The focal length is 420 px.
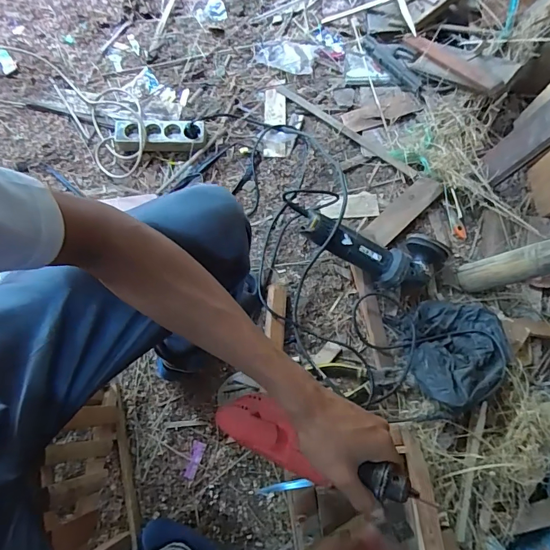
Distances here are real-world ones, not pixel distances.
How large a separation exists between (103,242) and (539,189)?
932 millimetres

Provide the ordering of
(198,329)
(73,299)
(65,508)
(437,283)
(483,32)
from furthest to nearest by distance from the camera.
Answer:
(483,32), (437,283), (65,508), (73,299), (198,329)

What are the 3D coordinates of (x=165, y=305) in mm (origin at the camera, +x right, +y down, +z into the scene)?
(-95, 26, 361)

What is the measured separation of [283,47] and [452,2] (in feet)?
1.385

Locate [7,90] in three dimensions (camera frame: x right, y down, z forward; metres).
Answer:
(-0.668, -0.462, 1.043)

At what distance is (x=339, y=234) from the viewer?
0.804 meters

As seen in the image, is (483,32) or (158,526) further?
(483,32)

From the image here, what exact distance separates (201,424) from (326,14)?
110.5 cm

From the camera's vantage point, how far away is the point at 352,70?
3.471ft

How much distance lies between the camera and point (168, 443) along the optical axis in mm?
786

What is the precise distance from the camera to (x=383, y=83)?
1031 millimetres

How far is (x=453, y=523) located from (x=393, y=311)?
14.48 inches

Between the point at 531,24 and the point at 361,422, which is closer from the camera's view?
the point at 361,422

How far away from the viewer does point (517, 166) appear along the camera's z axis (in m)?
0.806

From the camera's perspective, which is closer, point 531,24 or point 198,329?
point 198,329

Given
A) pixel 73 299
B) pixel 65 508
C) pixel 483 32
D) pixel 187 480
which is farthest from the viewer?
pixel 483 32

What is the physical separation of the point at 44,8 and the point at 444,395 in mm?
1372

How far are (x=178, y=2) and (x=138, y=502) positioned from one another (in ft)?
4.181

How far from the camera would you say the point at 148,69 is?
106.6 centimetres

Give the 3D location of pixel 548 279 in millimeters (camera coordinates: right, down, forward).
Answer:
(561, 9, 856)

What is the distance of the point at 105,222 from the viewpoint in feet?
1.130

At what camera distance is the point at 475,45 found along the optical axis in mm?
971

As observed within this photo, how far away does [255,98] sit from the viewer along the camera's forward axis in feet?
3.450
